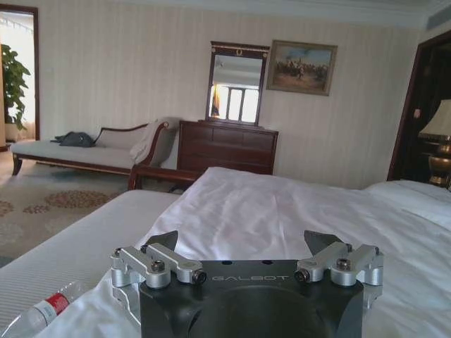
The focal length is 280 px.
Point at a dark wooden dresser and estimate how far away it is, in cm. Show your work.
Location: (237, 147)
Opposite edges: (179, 145), (275, 151)
Apparent span = √((275 − 179)² + (151 − 145)²) = 96 px
Real span ≈ 113.2 cm
Depth = focal length × real span ÷ apparent span = 280 × 113.2 ÷ 96 = 330.2 cm
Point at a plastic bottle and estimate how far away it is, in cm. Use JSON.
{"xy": [33, 320], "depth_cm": 58.7}
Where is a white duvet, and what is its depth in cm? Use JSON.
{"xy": [235, 215], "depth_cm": 102.2}
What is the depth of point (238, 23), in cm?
345.9
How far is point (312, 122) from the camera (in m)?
3.618
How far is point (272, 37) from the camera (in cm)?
346.2
